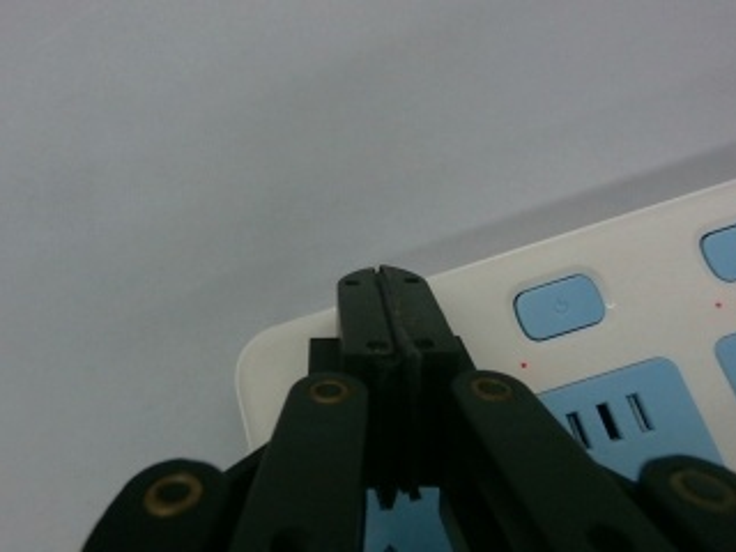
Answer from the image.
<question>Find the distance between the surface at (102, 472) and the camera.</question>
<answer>0.141 m</answer>
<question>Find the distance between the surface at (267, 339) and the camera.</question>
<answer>0.106 m</answer>
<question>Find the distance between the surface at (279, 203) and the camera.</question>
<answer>0.160 m</answer>
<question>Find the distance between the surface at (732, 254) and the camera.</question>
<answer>0.119 m</answer>
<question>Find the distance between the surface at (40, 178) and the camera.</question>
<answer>0.168 m</answer>
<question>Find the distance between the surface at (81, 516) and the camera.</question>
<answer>0.138 m</answer>
